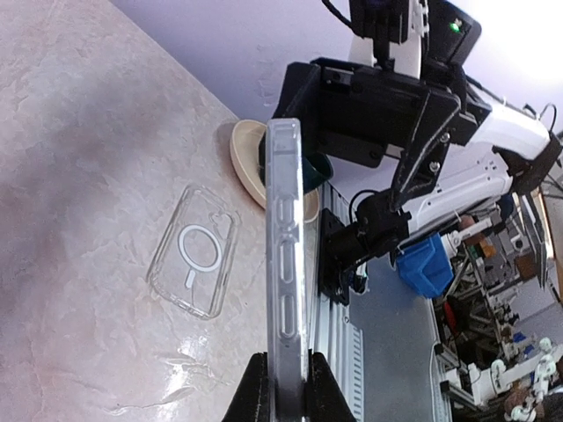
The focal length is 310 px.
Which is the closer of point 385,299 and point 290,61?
point 290,61

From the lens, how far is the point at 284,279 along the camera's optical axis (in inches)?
3.14

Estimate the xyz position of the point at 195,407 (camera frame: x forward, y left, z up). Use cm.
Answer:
(22.3, 7.4, -16.8)

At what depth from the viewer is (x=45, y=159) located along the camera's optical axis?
0.742ft

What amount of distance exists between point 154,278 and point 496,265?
4.063 m

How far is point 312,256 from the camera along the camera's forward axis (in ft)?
1.637

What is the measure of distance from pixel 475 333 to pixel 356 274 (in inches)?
125.96

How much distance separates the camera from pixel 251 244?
0.397 m

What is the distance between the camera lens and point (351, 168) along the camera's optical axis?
694 millimetres

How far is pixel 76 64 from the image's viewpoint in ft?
0.993

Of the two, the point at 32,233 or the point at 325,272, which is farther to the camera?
the point at 325,272

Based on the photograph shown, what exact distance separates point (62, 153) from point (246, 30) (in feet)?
1.384

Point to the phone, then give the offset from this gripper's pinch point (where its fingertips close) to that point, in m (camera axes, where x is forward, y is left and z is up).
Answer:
(286,246), offset (-0.012, 0.000, 0.041)

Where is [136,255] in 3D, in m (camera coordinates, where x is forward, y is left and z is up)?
(0.263, 0.134, -0.040)

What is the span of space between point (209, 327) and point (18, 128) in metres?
0.272

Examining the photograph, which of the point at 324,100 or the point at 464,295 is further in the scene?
the point at 464,295

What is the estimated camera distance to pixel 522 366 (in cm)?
69.4

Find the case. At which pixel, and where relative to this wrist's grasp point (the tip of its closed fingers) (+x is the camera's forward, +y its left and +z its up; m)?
(189,262), offset (0.213, 0.097, -0.001)

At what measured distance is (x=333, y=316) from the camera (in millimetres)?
447
